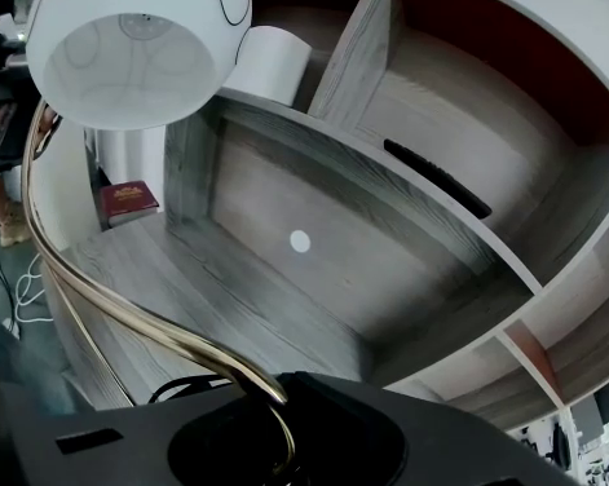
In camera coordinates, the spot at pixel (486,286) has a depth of 22 cm.
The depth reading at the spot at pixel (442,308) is 29 cm.
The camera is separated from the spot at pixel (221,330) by 32 cm.
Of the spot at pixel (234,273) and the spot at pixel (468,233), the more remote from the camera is the spot at pixel (234,273).
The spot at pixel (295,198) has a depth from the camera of 40 cm.
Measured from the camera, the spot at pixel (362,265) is 37 cm away.
